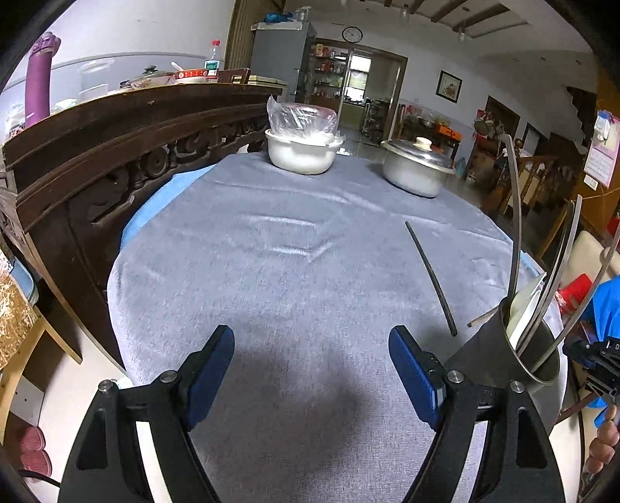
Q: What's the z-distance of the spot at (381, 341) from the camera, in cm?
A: About 22 cm from the camera.
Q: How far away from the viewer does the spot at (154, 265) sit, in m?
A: It's about 0.24 m away.
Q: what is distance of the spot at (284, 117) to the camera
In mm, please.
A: Close to 433 mm.
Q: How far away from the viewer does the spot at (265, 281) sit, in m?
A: The depth is 0.25 m.
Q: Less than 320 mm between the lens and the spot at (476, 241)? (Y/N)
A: N
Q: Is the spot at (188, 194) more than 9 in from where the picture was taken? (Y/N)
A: Y
